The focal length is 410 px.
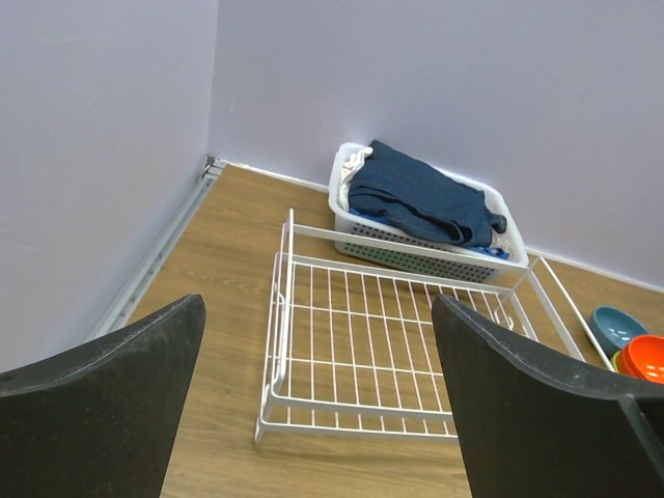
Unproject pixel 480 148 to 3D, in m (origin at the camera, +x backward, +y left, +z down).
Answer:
(-0.800, -0.289, -0.208)

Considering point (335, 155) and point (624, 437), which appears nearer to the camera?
point (624, 437)

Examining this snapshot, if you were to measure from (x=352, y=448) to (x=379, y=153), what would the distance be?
53.3cm

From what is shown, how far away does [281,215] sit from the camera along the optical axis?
75.3cm

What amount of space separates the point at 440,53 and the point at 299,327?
523 millimetres

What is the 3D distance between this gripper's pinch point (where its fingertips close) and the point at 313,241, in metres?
0.577

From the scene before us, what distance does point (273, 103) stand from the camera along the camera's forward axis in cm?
77.9

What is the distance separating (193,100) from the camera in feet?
2.226

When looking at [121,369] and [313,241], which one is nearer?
[121,369]

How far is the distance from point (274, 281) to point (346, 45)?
1.414 ft

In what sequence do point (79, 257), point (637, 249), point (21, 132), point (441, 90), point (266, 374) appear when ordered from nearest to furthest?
point (21, 132), point (79, 257), point (266, 374), point (441, 90), point (637, 249)

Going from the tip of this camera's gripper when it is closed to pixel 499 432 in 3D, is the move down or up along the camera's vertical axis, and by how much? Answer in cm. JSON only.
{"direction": "down", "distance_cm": 2.1}

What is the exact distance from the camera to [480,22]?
0.665 m

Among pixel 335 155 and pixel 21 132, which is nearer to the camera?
pixel 21 132

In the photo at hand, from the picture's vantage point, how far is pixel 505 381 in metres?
0.087

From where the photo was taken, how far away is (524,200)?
86.0 cm

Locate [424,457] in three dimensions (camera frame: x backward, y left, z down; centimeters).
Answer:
(-47.9, -10.7, 24.1)

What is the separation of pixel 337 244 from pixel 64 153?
0.420m

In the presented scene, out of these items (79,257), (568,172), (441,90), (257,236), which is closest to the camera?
(79,257)

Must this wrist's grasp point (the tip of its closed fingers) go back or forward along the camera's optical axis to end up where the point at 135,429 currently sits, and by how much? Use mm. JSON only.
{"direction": "back", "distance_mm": 50}

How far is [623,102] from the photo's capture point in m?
0.720

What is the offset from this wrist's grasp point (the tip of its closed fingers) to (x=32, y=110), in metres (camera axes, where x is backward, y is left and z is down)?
(-0.169, 0.233, -0.132)

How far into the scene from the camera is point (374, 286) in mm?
676

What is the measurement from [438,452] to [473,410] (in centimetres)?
43.8

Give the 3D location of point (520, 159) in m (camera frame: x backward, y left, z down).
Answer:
(-0.806, -0.370, -0.189)

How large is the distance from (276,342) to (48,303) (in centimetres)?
25.9

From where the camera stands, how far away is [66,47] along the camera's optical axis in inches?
13.25
